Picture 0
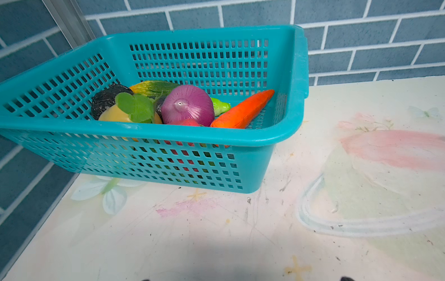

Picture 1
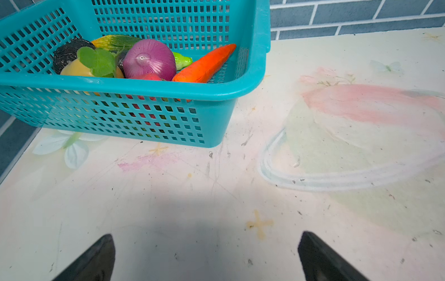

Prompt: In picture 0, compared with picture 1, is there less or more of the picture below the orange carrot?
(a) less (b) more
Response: (a) less

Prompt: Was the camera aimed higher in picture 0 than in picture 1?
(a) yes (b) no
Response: (a) yes

